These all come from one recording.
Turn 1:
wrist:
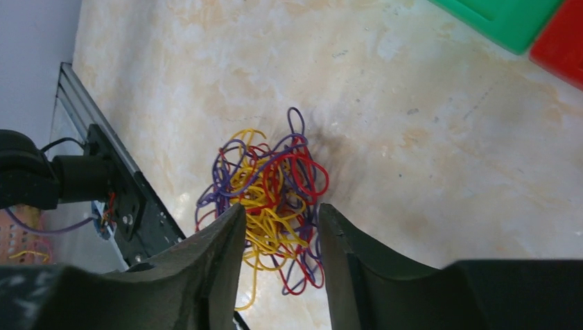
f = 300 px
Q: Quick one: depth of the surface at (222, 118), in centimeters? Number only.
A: 27.2
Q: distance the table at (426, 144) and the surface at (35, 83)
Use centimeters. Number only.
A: 70.5
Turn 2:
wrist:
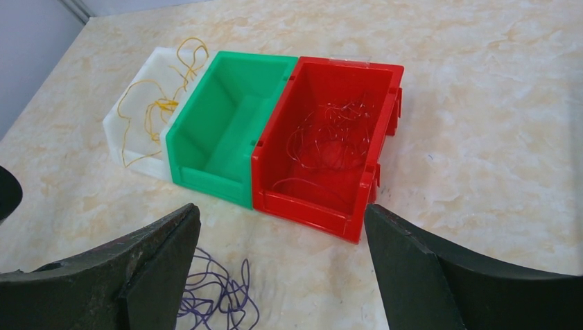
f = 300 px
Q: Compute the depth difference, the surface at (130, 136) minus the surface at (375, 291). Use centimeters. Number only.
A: 13.9
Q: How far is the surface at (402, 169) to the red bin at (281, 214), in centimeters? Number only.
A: 14.5
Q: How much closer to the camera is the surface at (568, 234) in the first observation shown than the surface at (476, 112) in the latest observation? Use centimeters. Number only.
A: 21.6
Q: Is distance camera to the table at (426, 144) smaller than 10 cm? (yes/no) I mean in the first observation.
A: no
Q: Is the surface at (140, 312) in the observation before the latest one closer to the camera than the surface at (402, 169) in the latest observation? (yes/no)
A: yes
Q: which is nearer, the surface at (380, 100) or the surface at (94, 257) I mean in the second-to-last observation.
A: surface at (380, 100)
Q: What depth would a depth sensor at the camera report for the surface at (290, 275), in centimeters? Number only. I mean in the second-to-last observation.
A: 22.6
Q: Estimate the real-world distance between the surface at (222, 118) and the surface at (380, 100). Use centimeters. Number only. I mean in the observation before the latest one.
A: 14.8
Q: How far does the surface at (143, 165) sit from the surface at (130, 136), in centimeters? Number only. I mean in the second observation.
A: 5.8
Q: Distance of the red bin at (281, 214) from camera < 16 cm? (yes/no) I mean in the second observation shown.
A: no
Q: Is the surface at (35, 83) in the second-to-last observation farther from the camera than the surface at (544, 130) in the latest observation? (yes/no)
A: yes
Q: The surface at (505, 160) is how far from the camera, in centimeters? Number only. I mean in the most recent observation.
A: 31.0
